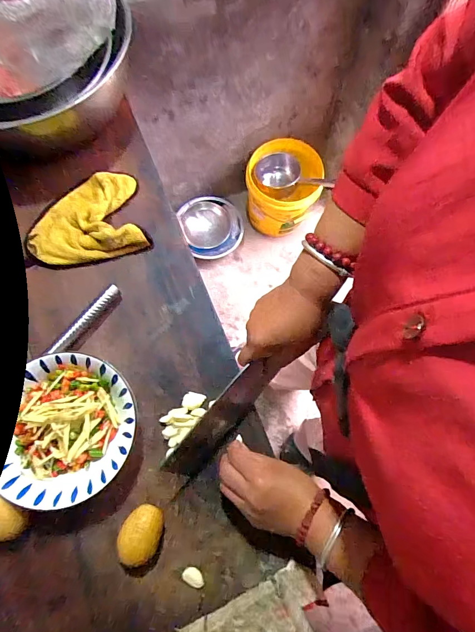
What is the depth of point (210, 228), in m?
1.300
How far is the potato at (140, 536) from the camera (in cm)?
42.2
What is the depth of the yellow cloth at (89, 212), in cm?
54.0
